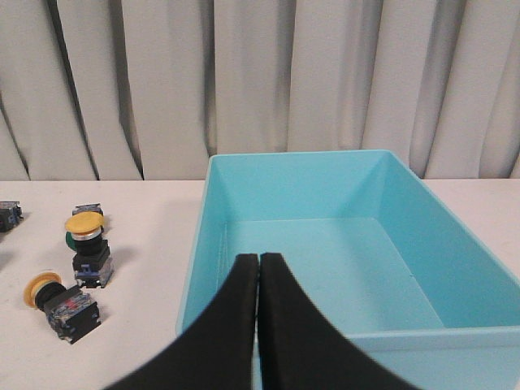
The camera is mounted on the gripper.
Taking depth into account, the yellow button near (84, 223) and the box near (388, 264) are 14 inches apart.
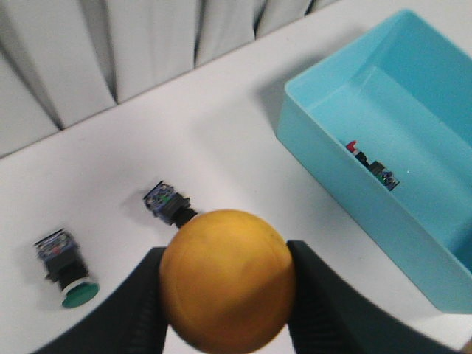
Taking depth into account, the box near (392, 92) and the green button near (84, 291) are 19 inches apart.
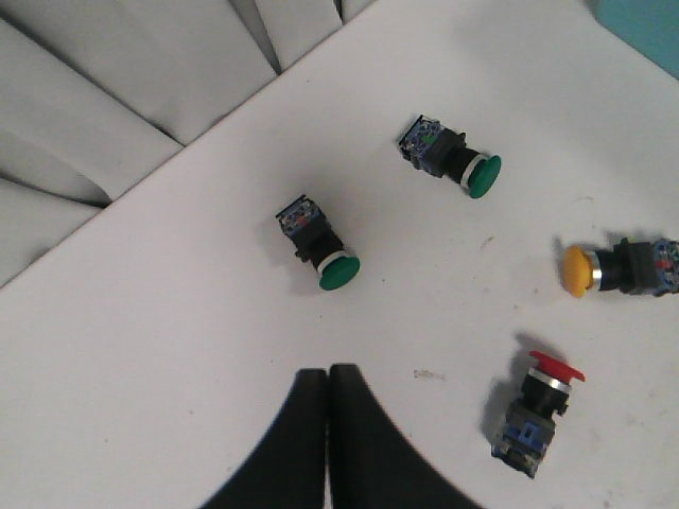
Taking depth into account, the green button near (343, 269) and the red cap near (550, 366) are 6 inches apart.
